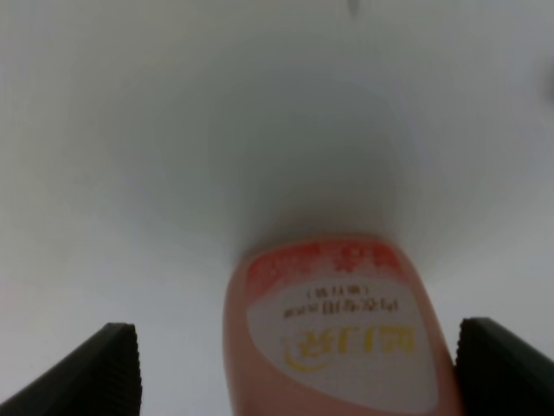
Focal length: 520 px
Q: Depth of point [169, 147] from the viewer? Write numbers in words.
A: Thirteen centimetres.
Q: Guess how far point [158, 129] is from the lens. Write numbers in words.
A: Twelve centimetres.
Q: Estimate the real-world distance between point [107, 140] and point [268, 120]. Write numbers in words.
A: Four centimetres.
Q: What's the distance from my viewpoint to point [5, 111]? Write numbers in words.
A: Twelve centimetres.
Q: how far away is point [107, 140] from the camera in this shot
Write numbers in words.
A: Thirteen centimetres.
